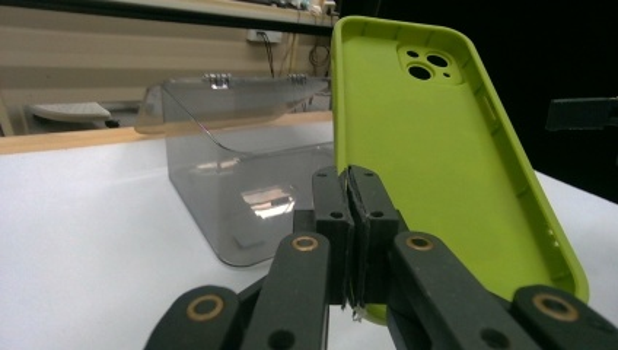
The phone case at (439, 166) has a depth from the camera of 178 millimeters.
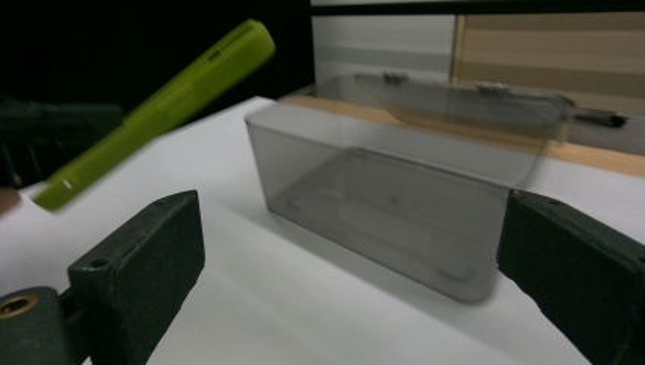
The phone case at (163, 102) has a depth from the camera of 155 millimeters.
